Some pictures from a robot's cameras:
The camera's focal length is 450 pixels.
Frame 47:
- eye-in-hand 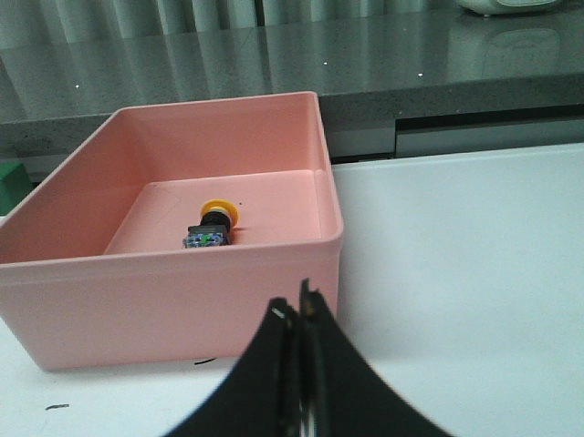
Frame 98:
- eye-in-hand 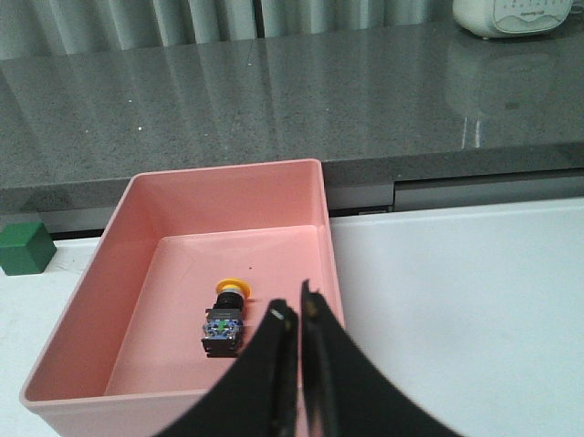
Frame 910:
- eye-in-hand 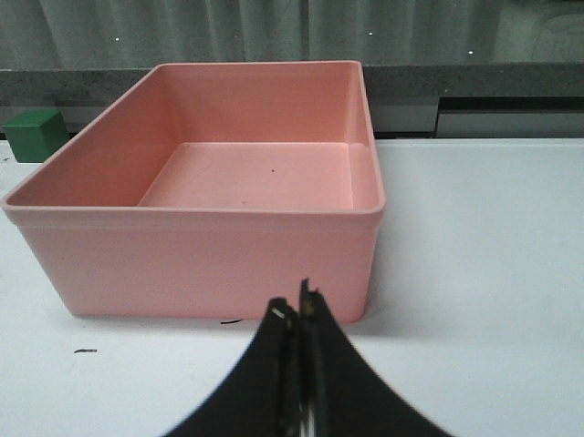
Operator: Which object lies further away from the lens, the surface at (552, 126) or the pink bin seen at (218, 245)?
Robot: I'd go with the surface at (552, 126).
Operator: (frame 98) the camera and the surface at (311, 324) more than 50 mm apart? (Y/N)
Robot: Y
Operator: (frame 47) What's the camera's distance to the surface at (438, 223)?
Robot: The depth is 451 mm.
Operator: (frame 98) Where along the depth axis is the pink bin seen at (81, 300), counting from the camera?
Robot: About 410 mm.
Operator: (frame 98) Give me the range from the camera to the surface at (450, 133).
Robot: Depth: 605 mm.
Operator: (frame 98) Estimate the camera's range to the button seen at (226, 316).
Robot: The depth is 454 mm.
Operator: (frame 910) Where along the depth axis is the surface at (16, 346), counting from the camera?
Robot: Roughly 317 mm.
